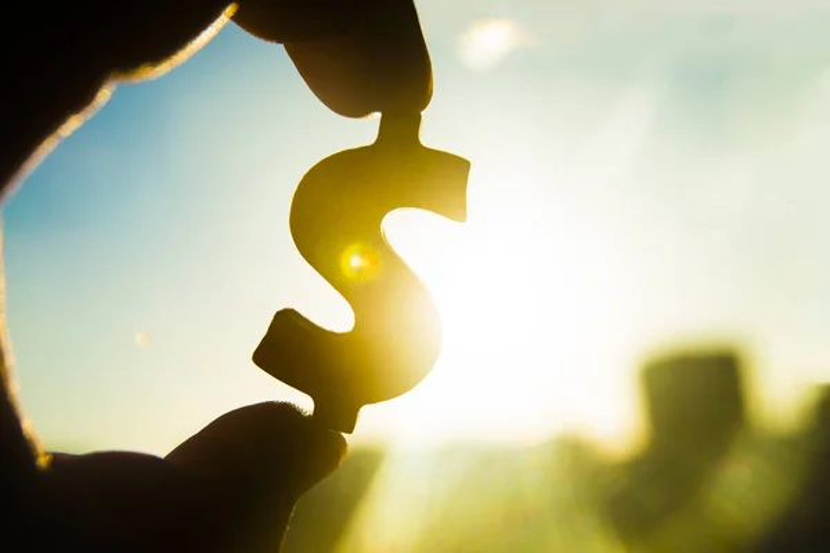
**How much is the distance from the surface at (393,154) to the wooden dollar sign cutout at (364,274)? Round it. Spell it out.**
Two centimetres

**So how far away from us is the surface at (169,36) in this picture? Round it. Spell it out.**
Nine centimetres

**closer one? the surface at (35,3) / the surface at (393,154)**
The surface at (35,3)

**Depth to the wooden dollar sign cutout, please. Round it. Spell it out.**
Twelve centimetres

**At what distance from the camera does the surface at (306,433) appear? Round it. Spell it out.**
Eleven centimetres

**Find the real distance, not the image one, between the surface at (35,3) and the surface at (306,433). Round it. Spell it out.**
Six centimetres

